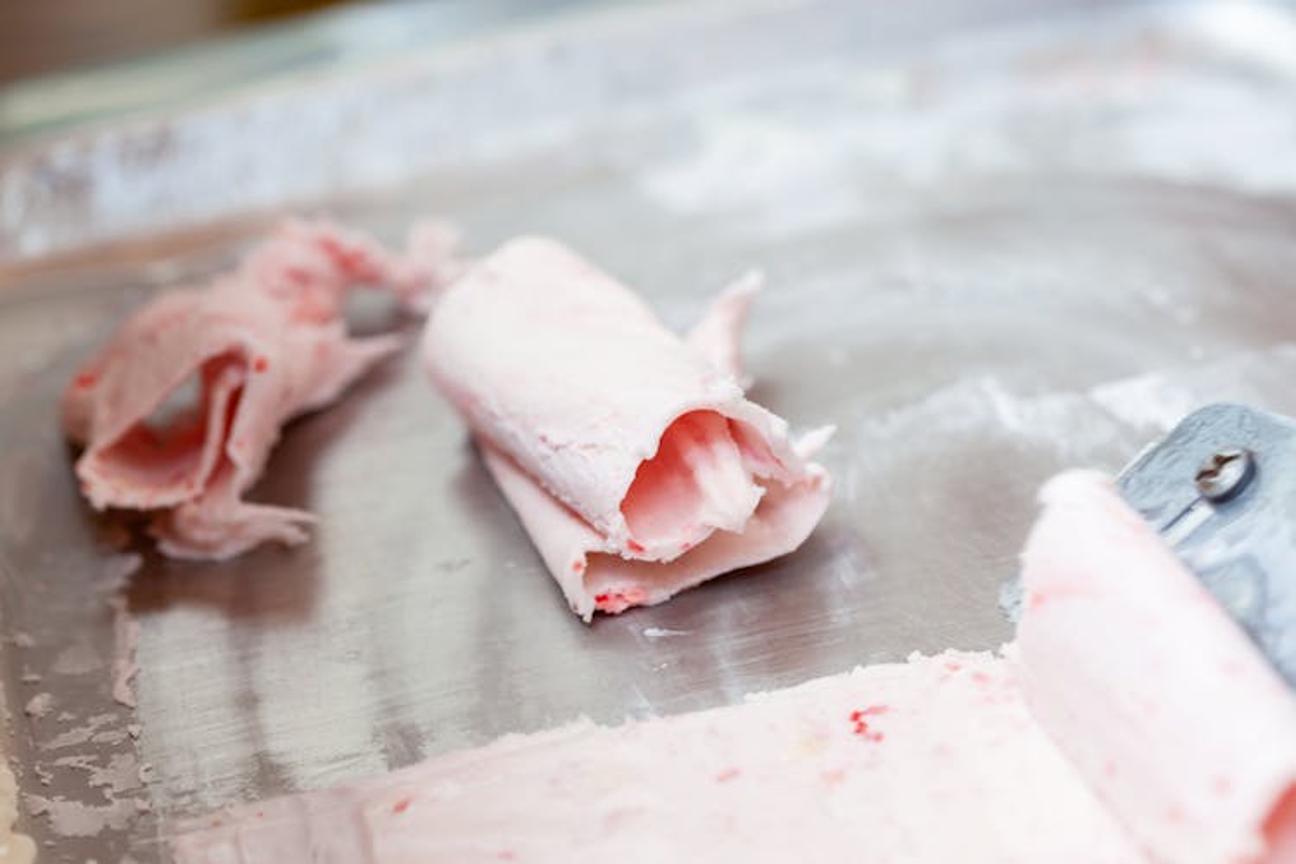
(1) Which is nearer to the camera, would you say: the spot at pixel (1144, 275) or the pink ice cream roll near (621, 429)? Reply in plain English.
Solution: The pink ice cream roll near (621, 429) sits closer.
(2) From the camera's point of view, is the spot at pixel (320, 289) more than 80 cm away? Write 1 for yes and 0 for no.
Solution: 0
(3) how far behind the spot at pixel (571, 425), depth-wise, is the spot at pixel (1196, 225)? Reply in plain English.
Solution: Just about 10.7 cm.
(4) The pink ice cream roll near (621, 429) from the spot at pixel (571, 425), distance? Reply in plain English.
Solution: My estimate is 1.2 cm.
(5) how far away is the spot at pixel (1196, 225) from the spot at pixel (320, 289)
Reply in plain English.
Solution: approx 18.3 cm
